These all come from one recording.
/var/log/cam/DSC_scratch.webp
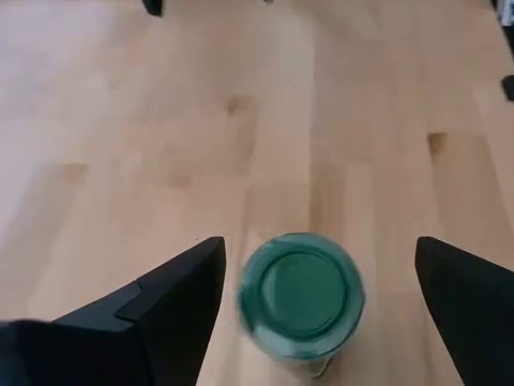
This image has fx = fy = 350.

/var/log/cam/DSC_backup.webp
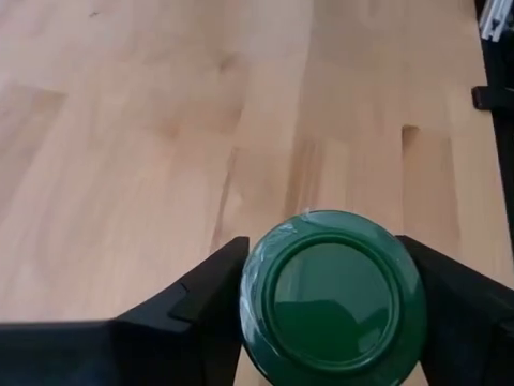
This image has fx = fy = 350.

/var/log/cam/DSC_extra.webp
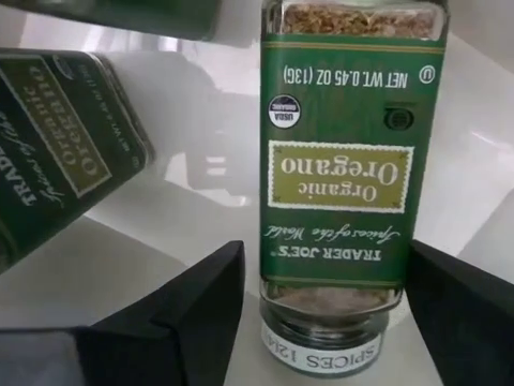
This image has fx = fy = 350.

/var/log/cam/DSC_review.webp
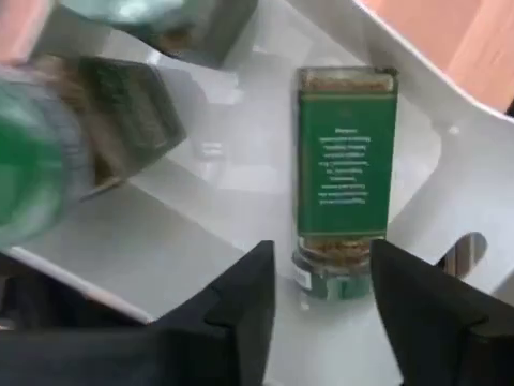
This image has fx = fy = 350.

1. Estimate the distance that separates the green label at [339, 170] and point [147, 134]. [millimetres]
84
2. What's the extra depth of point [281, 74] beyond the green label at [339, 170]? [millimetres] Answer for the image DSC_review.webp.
31
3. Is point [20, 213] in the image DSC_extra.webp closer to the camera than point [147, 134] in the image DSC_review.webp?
Yes.
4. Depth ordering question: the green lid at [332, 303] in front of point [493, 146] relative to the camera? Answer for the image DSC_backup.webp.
Yes.
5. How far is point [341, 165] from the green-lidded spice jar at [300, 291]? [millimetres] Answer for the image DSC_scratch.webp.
168
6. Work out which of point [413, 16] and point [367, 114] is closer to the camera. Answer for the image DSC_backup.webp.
point [367, 114]
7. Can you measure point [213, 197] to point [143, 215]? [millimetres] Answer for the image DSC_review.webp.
41
